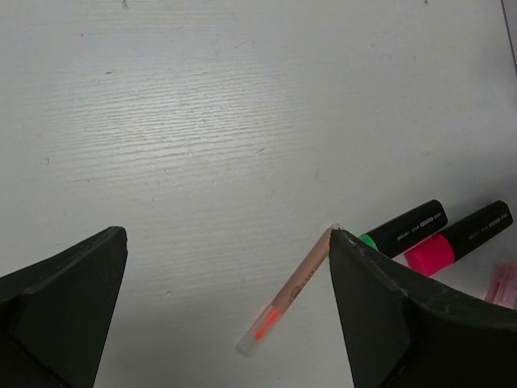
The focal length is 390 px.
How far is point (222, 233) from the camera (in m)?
0.292
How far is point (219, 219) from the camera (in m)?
0.292
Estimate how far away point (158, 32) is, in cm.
28.9
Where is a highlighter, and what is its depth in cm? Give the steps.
Location: (478, 229)
Edges: (452, 226), (468, 252)
Size in pixels = sqrt((468 - 452)^2 + (252 - 226)^2) = 31 px
True size: about 2.5 cm
Depth = focal length * true size / size in pixels = 390 * 2.5 / 31 = 31.5 cm
